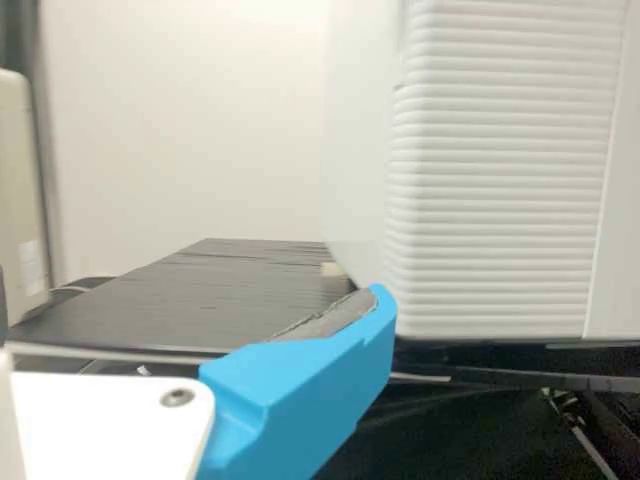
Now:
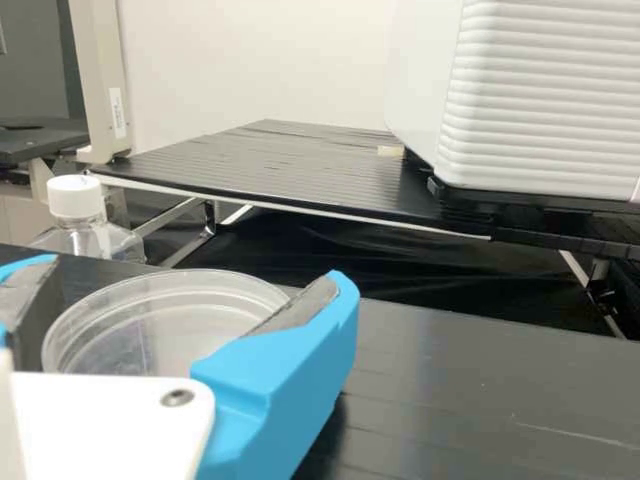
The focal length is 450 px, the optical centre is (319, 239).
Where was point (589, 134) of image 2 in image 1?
[529, 277]
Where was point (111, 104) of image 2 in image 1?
[23, 261]
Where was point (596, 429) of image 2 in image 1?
out of view
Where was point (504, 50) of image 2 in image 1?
[432, 202]
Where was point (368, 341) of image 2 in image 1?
out of view
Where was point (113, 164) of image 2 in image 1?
[25, 325]
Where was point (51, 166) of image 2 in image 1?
out of view
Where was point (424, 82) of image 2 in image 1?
[358, 218]
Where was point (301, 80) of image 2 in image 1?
[241, 197]
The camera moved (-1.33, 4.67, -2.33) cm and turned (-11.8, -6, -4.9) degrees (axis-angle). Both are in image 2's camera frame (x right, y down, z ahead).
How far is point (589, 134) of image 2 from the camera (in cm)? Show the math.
Match in image 1: (529, 277)
Lens distortion: small
Without the rotation = (529, 277) rotated by (11.8, 6, 4.9) degrees = (589, 205)
Parallax in y = 205 - 134 = 71 px
Pixels from centre = 205 - 239 = -34 px
Depth = (focal length * move down - pixels from centre * move ahead) / parallax = (450 * 4.67 - (-34) * (-2.33)) / 71 = (2101.5 - 79.22) / 71 = 2022.28 / 71 = 28.5 cm
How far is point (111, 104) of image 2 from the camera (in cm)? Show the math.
Match in image 1: (23, 261)
Lens distortion: small
Without the rotation = (23, 261) rotated by (11.8, 6, 4.9) degrees = (85, 147)
Parallax in y = 147 - 104 = 43 px
Pixels from centre = 147 - 239 = -92 px
Depth = (focal length * move down - pixels from centre * move ahead) / parallax = (450 * 4.67 - (-92) * (-2.33)) / 43 = (2101.5 - 214.36) / 43 = 1887.14 / 43 = 43.9 cm
